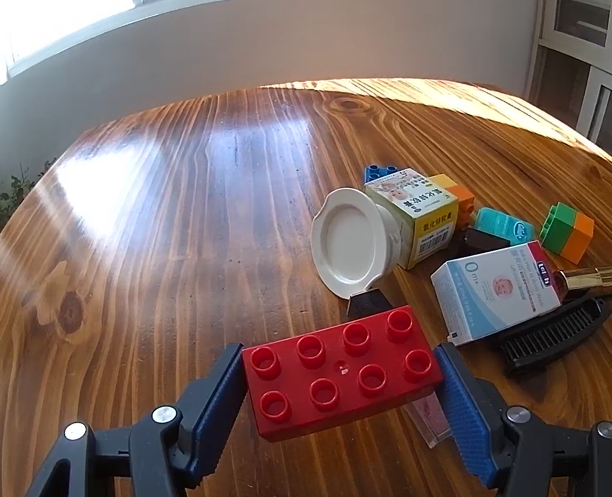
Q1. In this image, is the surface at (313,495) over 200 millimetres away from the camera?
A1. No

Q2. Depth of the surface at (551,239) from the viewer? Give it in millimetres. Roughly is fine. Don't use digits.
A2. Two hundred seventeen millimetres

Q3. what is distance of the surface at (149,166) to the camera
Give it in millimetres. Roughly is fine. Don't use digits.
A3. Three hundred eighty millimetres

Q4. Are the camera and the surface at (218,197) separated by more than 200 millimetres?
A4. Yes

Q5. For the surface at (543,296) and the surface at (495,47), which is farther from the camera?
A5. The surface at (495,47)

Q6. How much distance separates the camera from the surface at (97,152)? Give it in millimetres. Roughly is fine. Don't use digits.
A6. Four hundred fifty-nine millimetres

